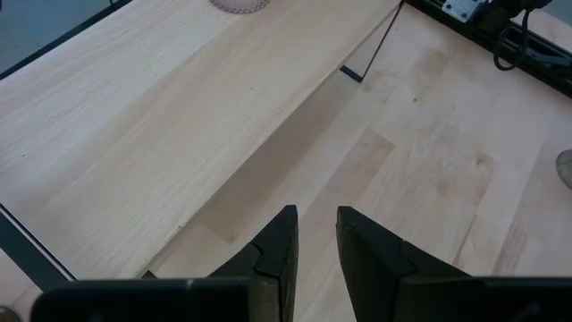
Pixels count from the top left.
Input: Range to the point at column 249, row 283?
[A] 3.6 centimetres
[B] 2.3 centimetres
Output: A
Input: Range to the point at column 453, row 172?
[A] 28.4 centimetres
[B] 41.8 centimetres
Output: B
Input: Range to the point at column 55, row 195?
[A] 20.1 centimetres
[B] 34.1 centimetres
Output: A
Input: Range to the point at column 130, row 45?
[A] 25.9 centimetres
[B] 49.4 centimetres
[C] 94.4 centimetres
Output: A
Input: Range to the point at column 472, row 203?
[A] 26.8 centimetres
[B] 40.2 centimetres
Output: B
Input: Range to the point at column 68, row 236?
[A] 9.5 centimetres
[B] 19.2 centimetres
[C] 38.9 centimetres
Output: B
